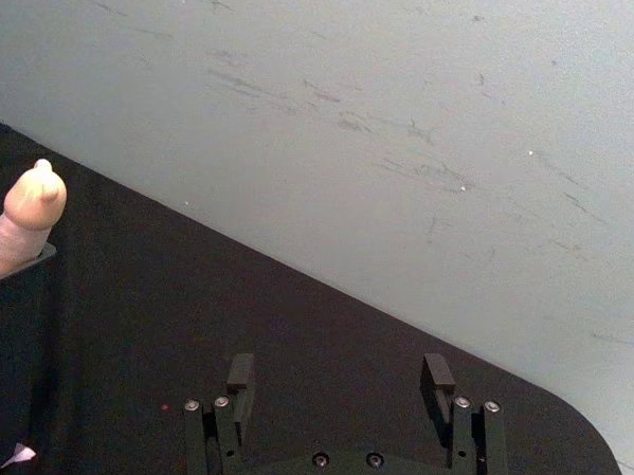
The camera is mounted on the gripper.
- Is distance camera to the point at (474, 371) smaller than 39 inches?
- yes
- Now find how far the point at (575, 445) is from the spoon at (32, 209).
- 44.9 centimetres
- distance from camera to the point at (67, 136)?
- 48.8 centimetres
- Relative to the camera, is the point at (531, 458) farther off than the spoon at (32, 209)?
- yes
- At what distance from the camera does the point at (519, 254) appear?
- 39.0 centimetres
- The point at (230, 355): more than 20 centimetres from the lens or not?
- yes
